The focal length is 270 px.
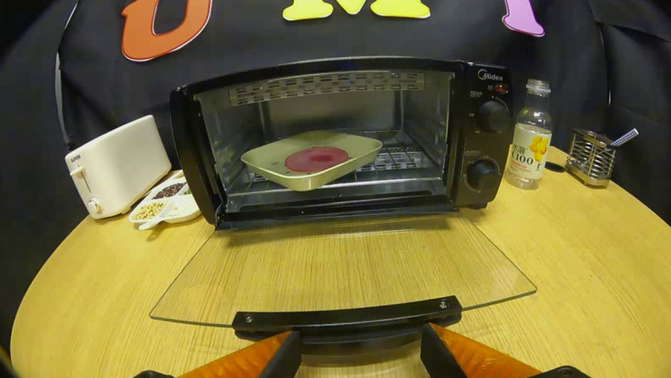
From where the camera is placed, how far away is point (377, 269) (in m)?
0.232

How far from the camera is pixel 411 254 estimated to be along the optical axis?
245mm

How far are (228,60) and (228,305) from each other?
0.573 meters

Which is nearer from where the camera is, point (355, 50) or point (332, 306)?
point (332, 306)

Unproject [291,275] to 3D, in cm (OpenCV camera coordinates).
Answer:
(-4.3, 9.0, 23.7)

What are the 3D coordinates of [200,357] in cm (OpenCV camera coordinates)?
(-11.2, 14.4, 15.2)

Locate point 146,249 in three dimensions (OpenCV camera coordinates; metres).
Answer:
(-0.265, 0.084, 0.294)

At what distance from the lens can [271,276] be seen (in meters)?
0.237

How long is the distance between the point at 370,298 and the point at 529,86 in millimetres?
365

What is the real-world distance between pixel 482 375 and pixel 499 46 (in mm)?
733

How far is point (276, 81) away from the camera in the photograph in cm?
21.9

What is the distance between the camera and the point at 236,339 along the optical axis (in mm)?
171

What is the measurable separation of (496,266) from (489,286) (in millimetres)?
31

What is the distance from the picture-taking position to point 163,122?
1.816ft

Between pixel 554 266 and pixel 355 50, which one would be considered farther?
pixel 355 50

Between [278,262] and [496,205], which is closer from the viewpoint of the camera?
[278,262]

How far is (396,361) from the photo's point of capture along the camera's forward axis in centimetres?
14.3

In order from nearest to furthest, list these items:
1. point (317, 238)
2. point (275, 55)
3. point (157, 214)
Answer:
point (317, 238) → point (157, 214) → point (275, 55)

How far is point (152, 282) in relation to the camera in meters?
0.236

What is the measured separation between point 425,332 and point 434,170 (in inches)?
8.50

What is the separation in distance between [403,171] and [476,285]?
17.4 cm

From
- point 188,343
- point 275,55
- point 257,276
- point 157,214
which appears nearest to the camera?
point 188,343

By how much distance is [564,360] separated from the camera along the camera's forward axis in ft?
0.326
